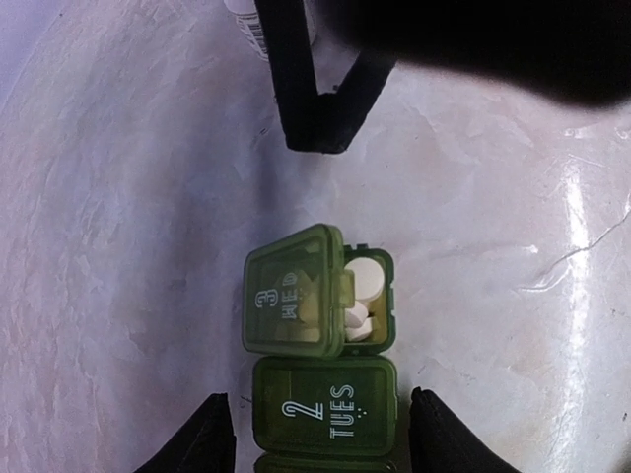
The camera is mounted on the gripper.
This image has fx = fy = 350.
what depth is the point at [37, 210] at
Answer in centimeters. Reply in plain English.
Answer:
The camera sees the point at [37, 210] at a depth of 18.6 centimetres.
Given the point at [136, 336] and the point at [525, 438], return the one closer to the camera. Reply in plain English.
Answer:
Weighing the point at [136, 336] against the point at [525, 438] for camera distance, the nearer is the point at [525, 438].
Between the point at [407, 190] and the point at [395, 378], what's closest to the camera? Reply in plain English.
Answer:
The nearer to the camera, of the point at [407, 190] and the point at [395, 378], is the point at [395, 378].
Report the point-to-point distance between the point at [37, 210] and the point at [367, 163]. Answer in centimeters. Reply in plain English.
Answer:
A string stretched from the point at [37, 210] to the point at [367, 163] would measure 21.9 centimetres.
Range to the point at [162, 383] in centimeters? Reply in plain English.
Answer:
The point at [162, 383] lies at roughly 12.6 centimetres from the camera.
